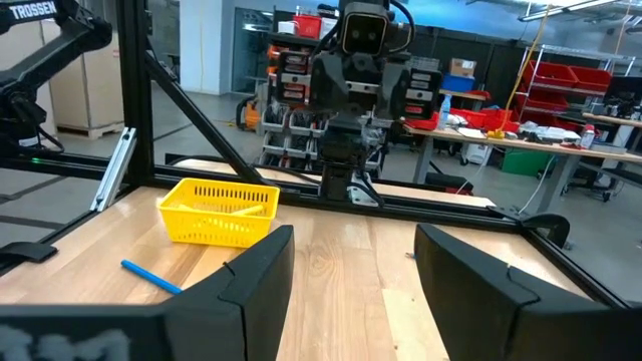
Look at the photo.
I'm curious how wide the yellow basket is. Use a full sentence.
The width across the yellow basket works out to 147 mm.

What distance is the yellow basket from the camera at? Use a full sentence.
Seen from the camera, the yellow basket lies at a depth of 524 mm.

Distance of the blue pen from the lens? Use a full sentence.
Seen from the camera, the blue pen lies at a depth of 374 mm.

